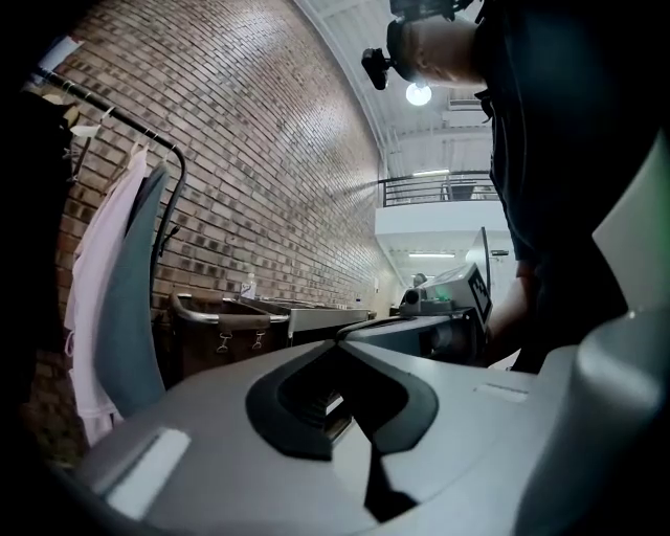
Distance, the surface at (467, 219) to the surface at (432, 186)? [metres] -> 1.1 m
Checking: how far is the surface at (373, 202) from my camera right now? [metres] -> 3.1 m
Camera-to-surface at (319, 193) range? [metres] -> 1.4 m
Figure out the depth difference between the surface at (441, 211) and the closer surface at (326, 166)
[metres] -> 1.0 m
